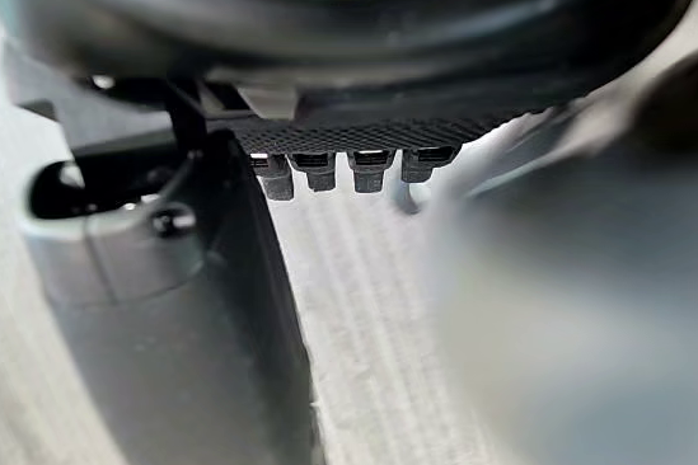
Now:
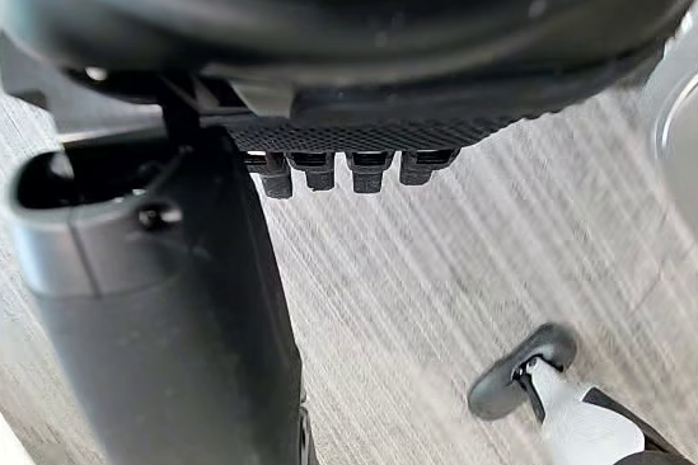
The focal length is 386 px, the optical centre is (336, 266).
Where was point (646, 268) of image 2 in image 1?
[430, 325]
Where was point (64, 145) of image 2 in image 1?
on the gripper
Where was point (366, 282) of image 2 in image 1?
hidden
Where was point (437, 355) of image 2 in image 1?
hidden
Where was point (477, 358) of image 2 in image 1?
hidden
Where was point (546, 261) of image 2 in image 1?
[363, 301]
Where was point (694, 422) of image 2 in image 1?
[442, 443]
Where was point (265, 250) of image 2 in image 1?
on the gripper
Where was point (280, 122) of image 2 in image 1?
on the gripper
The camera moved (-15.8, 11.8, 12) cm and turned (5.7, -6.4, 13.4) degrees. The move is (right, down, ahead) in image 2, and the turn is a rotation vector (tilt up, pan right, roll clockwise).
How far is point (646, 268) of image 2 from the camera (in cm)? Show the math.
Same point in image 1: (430, 325)
Lens distortion: small
With the camera's turn undone = (430, 325) rotated by (-5.7, 6.4, -13.4) degrees = (496, 338)
Disparity in x = 496 - 646 = -150 px
Pixels from centre = 496 - 336 = 160 px
Depth = (focal length * move right - pixels from centre * move ahead) / disparity = (386 * (-15.8) - 160 * 12) / (-150) = (-6098.8 - 1920) / (-150) = -8018.8 / (-150) = 53.5 cm
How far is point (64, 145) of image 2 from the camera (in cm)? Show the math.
Same point in image 1: it moves with the camera, so can't triangulate
Depth by eye ~ 5.2 cm
